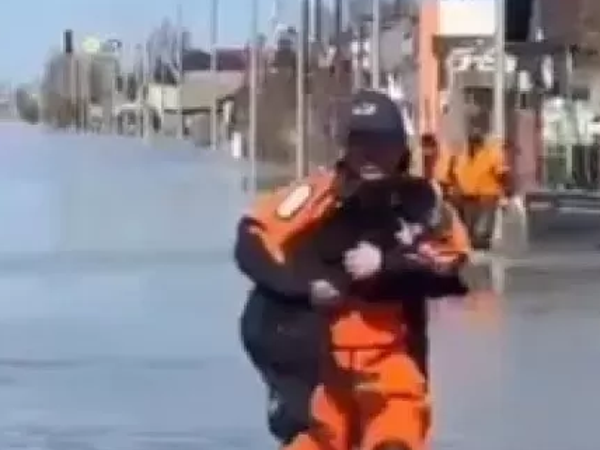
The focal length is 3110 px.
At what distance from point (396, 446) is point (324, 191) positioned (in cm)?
82

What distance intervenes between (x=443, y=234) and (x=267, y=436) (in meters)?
6.27

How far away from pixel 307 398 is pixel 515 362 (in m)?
11.1

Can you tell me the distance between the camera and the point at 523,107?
66649 mm

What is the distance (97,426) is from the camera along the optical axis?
53.2ft

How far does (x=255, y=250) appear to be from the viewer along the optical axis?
959cm

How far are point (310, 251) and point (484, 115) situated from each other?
172 ft

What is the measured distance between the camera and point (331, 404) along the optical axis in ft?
31.5

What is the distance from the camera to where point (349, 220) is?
9547 millimetres

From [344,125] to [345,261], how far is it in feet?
1.45

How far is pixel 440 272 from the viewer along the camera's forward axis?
941 centimetres

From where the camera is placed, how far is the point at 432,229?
31.3ft

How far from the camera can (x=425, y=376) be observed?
9760 mm

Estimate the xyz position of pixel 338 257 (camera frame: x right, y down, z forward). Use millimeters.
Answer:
(118, 99, 9500)

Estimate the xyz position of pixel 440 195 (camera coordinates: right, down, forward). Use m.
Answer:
(0.46, -0.10, 10.06)

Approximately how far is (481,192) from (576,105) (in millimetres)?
32838

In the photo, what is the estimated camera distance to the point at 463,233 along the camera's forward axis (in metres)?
10.1

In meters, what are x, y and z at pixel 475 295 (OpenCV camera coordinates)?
(1.62, 0.64, 28.64)
